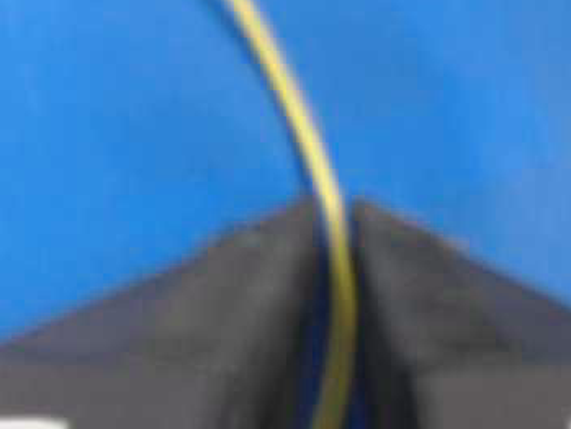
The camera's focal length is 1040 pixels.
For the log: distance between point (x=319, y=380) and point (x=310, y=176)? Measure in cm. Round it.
3
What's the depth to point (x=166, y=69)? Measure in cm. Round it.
13
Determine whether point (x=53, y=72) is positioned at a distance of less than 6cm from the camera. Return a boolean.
false
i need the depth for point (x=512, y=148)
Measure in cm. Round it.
13
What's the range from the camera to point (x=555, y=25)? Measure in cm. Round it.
13
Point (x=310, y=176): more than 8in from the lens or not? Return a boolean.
false
